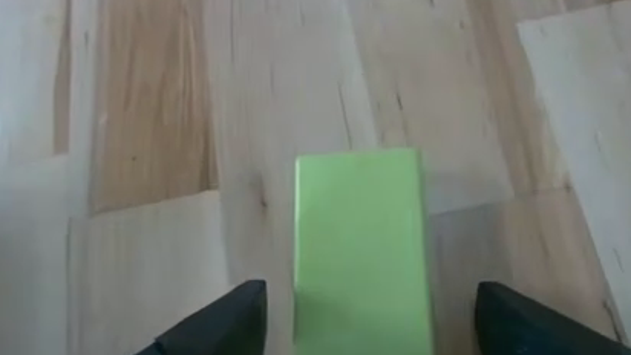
### point (544,282) further than 25 centimetres from cam
no

### Tell me the distance from the viewpoint to point (65,294). (in cm) Roughly is fine.
I'd say 13 centimetres.

### Give me the depth of the light green bar at (362,293). (in cm) Roughly is fine.
10 centimetres or so.

### I need the actual distance from point (167,146) to the light green bar at (362,293), not the on-screen one. (in cm) Roughly is fine.
My estimate is 7 centimetres.

### does the camera sit more than 20 centimetres from point (222,239)
no

### Who's closer to the camera, point (68,198) or point (279,277)?
Looks like point (279,277).

### depth from camera for point (411,55)
(in cm) Roughly is fine.
Around 14 centimetres.

### What is the true 3D distance from point (222,239) to point (279,277) in cm? Roughly is fine.
roughly 2 centimetres

